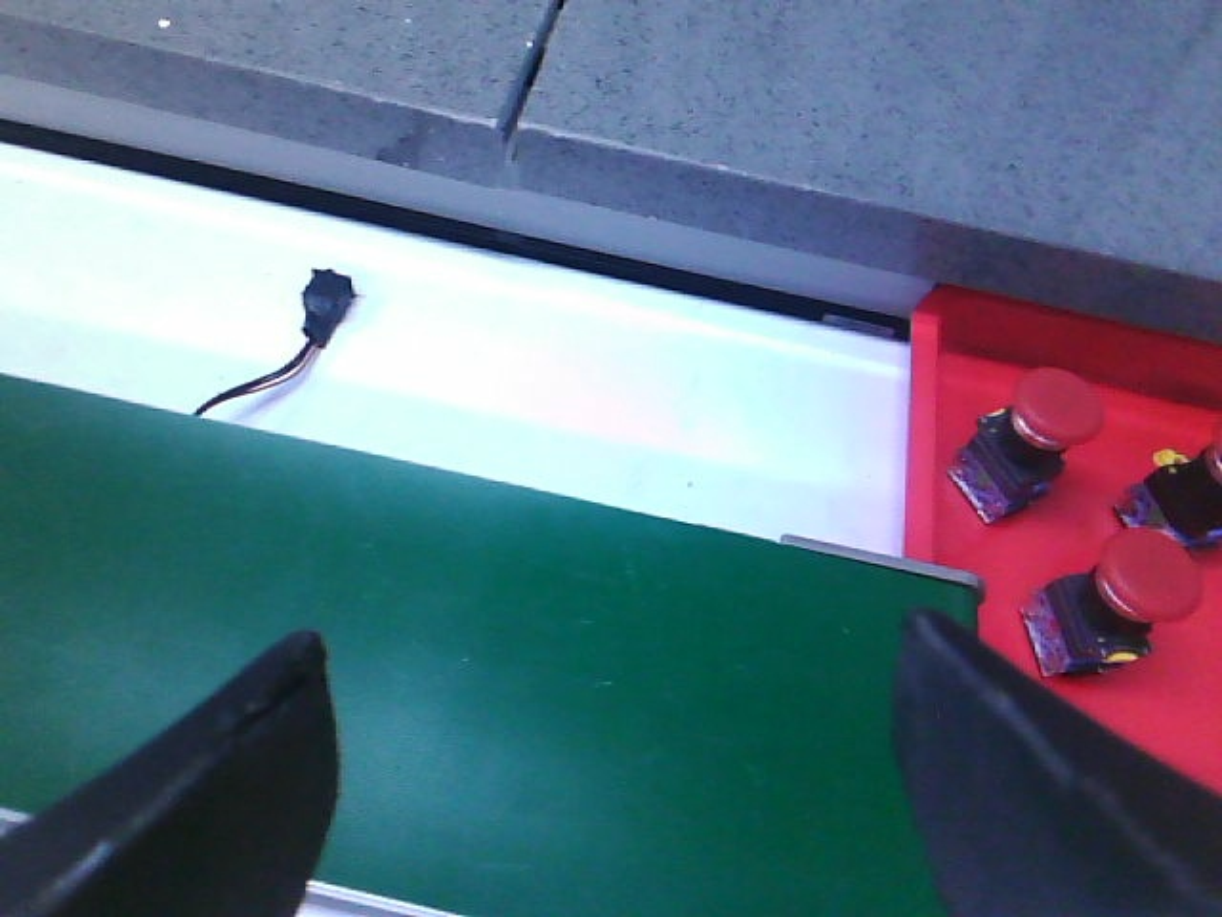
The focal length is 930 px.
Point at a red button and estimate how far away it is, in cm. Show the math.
Pixel: (1148, 577)
Edge pixels: (1148, 530), (1148, 621)
Apparent size = 621 - 530 = 91 px
Actual size ~ 3.6 cm
Depth = focal length * actual size / apparent size = 930 * 3.6 / 91 = 36.8 cm
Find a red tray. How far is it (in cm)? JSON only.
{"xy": [974, 339], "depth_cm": 48.8}
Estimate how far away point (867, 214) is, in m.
0.432
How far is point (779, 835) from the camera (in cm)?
30.4
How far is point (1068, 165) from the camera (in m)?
0.452
